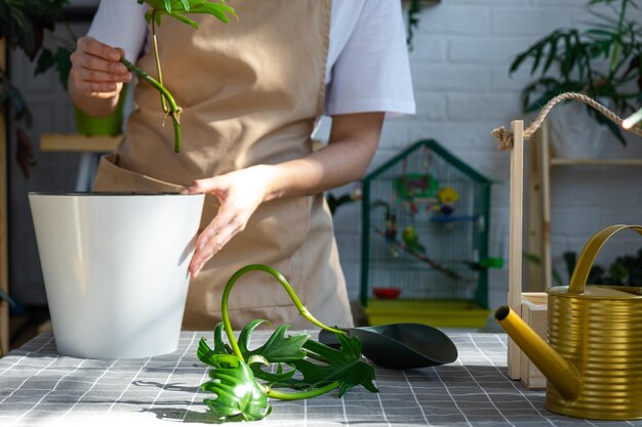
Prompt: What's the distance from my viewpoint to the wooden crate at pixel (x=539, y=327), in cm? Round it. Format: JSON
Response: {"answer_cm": 178}

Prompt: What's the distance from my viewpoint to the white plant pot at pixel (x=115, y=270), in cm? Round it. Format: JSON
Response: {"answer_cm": 183}

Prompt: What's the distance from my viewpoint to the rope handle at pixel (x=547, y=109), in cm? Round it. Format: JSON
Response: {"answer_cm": 172}

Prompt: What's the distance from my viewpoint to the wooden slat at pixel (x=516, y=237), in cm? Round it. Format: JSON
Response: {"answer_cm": 178}

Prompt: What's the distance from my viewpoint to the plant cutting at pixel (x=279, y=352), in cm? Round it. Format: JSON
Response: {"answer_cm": 170}

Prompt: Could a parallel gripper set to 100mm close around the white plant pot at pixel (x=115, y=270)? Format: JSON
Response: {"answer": false}

